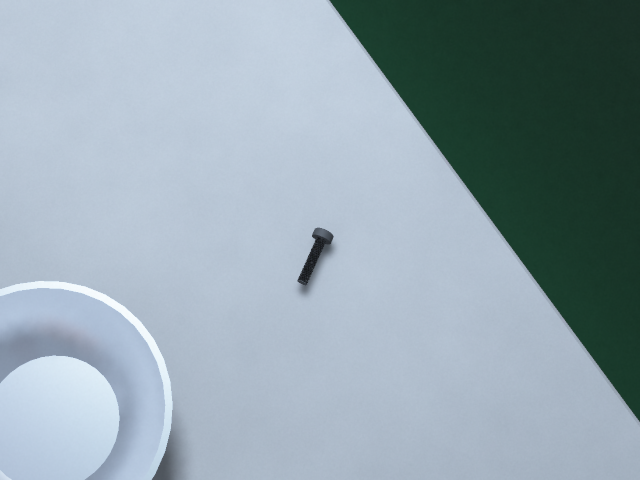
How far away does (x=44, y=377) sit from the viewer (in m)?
0.49

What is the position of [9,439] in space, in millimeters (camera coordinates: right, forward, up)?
(-134, 483, -86)

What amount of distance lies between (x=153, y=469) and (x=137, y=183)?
0.14 meters

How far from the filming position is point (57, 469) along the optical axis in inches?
18.87

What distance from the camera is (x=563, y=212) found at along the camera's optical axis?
0.89m

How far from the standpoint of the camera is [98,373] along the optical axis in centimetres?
49.2

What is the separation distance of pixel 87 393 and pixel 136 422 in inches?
1.07

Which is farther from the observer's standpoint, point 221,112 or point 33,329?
point 221,112

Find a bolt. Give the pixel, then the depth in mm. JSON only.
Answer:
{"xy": [315, 253], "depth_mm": 506}

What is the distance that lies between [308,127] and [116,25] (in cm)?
10.9

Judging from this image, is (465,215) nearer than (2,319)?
No

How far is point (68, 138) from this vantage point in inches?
20.86

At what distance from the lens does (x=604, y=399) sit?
49.4cm

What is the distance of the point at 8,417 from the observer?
0.49 m

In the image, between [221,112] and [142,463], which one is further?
[221,112]

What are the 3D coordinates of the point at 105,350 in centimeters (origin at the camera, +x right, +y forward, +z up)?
(-9.4, 48.9, -4.8)

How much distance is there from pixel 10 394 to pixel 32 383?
10 mm

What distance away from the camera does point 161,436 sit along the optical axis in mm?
456
